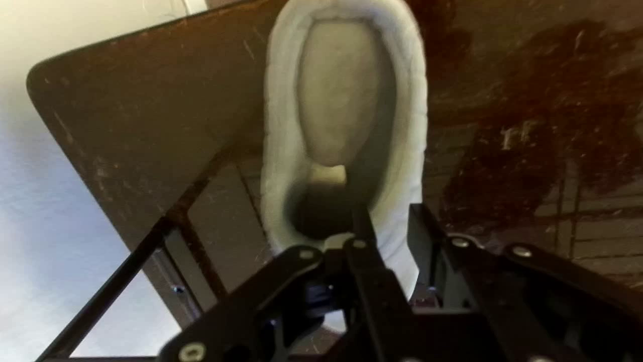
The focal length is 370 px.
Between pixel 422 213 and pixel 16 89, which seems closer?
pixel 422 213

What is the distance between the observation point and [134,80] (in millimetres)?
271

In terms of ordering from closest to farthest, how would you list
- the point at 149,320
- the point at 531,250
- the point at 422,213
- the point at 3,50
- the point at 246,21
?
the point at 531,250 → the point at 422,213 → the point at 246,21 → the point at 3,50 → the point at 149,320

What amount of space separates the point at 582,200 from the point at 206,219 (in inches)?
11.88

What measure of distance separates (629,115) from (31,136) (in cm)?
68.8

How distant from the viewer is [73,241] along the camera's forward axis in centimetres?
58.1

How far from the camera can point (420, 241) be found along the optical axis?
15.2 cm

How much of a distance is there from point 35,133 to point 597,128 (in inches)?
26.45

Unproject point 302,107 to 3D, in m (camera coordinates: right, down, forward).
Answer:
(-0.011, -0.042, 0.203)

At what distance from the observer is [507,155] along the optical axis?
255 mm

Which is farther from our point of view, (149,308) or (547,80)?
(149,308)

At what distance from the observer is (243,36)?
0.241 metres

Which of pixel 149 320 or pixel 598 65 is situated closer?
pixel 598 65

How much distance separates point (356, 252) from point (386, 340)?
4.8 centimetres

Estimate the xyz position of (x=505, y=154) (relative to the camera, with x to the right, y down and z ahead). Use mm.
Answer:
(126, -20, 255)

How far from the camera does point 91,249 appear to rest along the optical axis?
1.997 ft

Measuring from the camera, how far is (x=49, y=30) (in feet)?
1.892

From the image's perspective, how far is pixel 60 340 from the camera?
0.790 ft

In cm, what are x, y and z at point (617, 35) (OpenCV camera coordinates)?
(16.5, -8.3, 20.7)

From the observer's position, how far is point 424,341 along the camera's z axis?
77mm

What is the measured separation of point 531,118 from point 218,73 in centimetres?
21.2

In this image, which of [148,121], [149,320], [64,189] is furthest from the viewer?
[149,320]

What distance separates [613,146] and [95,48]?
14.14 inches
